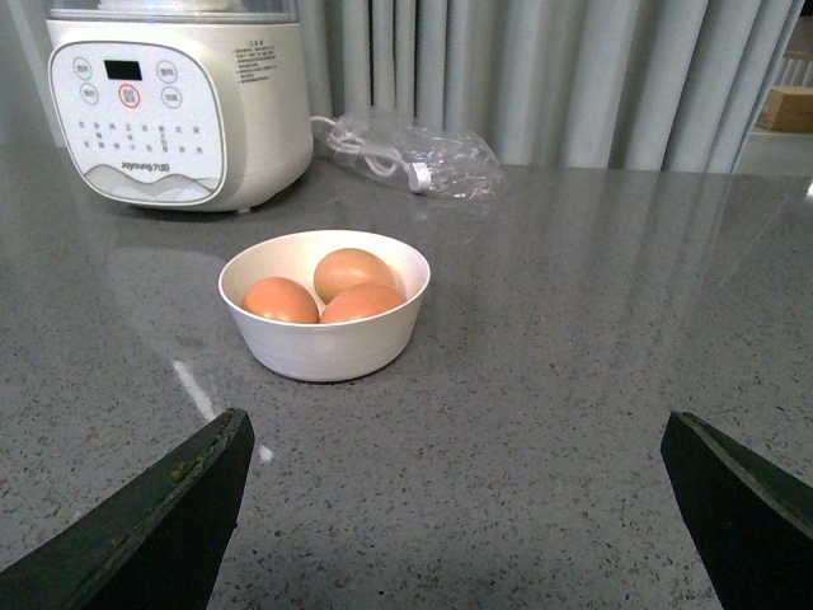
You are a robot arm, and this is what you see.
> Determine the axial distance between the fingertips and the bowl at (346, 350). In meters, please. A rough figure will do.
0.14 meters
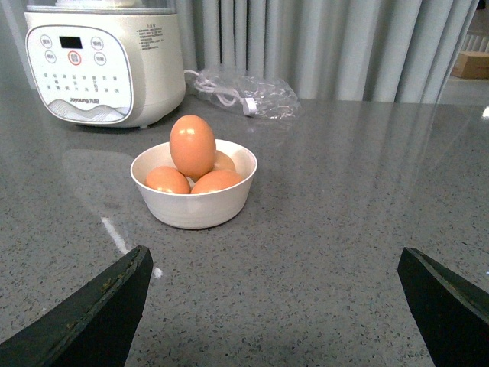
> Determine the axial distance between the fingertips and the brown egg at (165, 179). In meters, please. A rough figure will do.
0.16 meters
